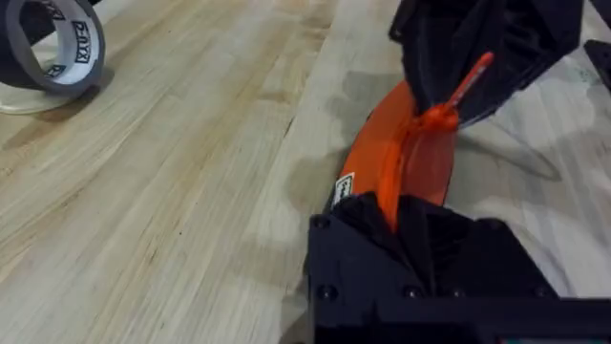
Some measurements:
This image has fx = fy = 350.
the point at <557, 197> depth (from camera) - 32 centimeters
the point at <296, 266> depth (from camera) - 26 centimeters
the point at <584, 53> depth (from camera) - 52 centimeters
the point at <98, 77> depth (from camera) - 37 centimeters
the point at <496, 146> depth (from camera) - 36 centimeters
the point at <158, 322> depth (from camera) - 22 centimeters
